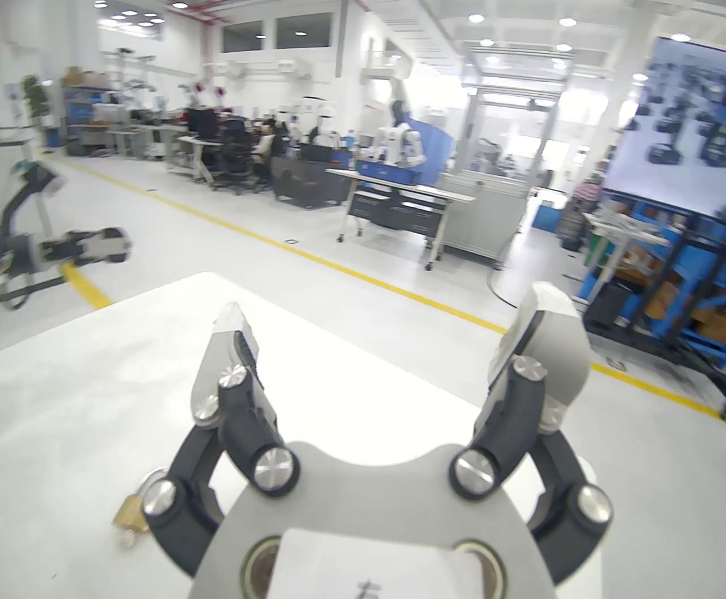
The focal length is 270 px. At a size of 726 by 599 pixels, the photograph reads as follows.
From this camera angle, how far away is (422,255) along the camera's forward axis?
3.268 meters

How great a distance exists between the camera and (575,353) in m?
0.080

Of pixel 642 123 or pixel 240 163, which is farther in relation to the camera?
pixel 240 163

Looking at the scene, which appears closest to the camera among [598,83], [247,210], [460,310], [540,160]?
[460,310]

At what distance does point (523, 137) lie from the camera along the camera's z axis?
114.92 inches

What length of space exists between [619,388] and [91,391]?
234.8 centimetres

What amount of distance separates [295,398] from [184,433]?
0.172 meters

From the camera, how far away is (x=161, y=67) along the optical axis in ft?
17.211

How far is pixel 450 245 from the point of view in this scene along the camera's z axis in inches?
129.73

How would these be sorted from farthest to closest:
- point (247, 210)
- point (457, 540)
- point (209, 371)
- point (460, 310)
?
point (247, 210), point (460, 310), point (209, 371), point (457, 540)

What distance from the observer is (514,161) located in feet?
9.676

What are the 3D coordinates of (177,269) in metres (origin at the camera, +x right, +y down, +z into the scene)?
(-1.614, -0.139, 2.208)

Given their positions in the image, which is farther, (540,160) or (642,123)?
(540,160)

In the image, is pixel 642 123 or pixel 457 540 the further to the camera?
pixel 642 123

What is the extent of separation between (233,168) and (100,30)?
150.35 inches

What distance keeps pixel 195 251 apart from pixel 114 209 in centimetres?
177.8

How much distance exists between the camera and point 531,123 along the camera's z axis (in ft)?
9.368

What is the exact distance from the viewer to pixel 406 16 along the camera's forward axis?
16.702ft

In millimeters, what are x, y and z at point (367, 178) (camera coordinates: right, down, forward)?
(2, -1166, 2934)

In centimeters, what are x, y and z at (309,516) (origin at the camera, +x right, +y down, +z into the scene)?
(-1.1, 4.5, 5.0)

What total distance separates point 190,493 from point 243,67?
850.2cm

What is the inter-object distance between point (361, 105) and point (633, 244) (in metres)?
5.705

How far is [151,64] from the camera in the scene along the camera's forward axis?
5.089 metres
